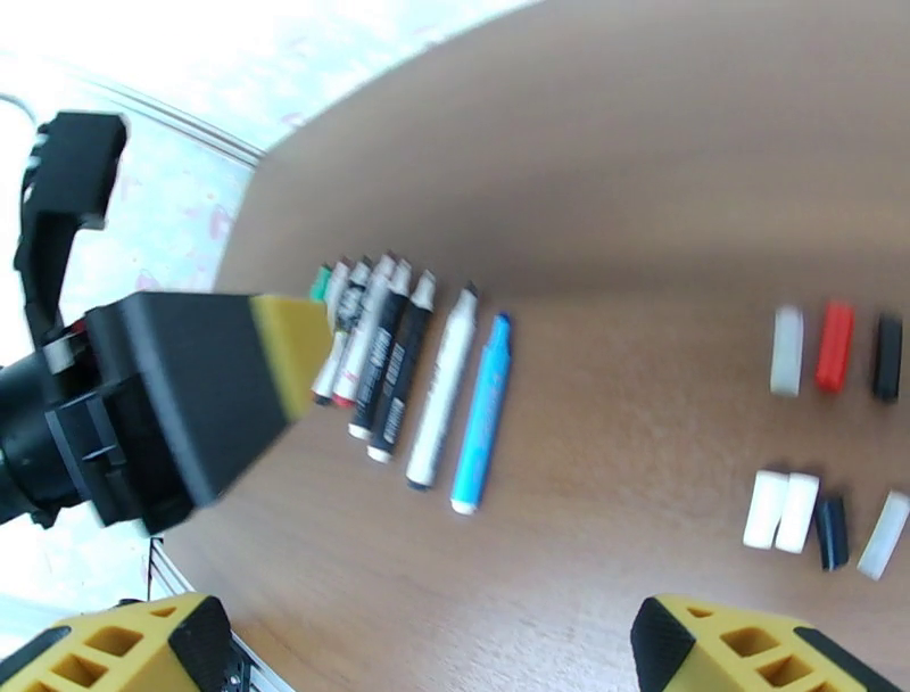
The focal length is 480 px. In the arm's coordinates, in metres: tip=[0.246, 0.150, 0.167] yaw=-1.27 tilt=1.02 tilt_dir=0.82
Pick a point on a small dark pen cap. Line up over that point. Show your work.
Small dark pen cap: at (829, 510)
Going straight down, the gripper lands at: (654, 568)
Error right in the image ≈ 0.092 m
Error up in the image ≈ 0.013 m
Image right, in the arm's axes = (cos(yaw), sin(yaw)) = (cos(-1.27), sin(-1.27)) = (0.296, -0.955)
Image up, in the arm's axes = (-sin(yaw), cos(yaw)) = (0.955, 0.296)
Move = error right × image right + error up × image up = 0.092 × (0.296, -0.955) + 0.013 × (0.955, 0.296) = (0.040, -0.084) m
Target = tip + move = (0.246, 0.150) + (0.040, -0.084) = (0.286, 0.066) m
Length of the move = √(0.040² + (-0.084)²) = 0.093 m
Lined up before the move (within 0.02 m)? 0.093 ≥ 0.02, so no
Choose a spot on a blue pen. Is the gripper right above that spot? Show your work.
Blue pen: at (497, 352)
Going straight down, the gripper lands at: (654, 568)
Error right in the image ≈ -0.080 m
Error up in the image ≈ 0.133 m
Image right, in the arm's axes = (cos(yaw), sin(yaw)) = (cos(-1.27), sin(-1.27)) = (0.296, -0.955)
Image up, in the arm's axes = (-sin(yaw), cos(yaw)) = (0.955, 0.296)
Move = error right × image right + error up × image up = -0.080 × (0.296, -0.955) + 0.133 × (0.955, 0.296) = (0.103, 0.116) m
Target = tip + move = (0.246, 0.150) + (0.103, 0.116) = (0.349, 0.266) m
Length of the move = √(0.103² + 0.116²) = 0.155 m
Lined up (within 0.02 m)? 0.155 ≥ 0.02, so no
